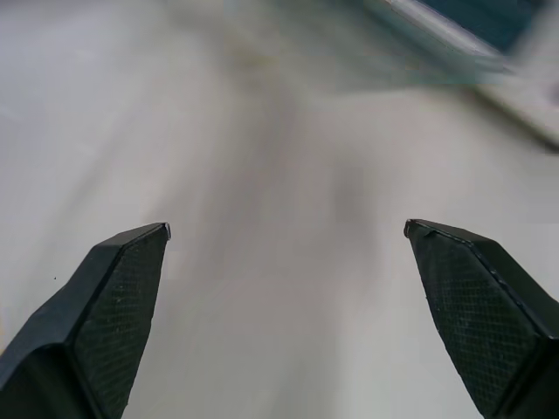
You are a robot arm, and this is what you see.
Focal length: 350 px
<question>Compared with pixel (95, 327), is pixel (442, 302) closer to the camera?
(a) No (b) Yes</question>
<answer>a</answer>
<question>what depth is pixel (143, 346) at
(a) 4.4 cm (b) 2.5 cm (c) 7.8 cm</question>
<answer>c</answer>
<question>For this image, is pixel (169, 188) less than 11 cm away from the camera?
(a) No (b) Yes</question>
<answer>a</answer>
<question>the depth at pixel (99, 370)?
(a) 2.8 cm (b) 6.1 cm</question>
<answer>b</answer>
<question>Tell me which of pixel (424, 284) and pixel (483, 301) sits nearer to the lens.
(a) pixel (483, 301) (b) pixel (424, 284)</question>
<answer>a</answer>
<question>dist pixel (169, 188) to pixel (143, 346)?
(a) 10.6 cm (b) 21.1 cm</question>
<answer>a</answer>
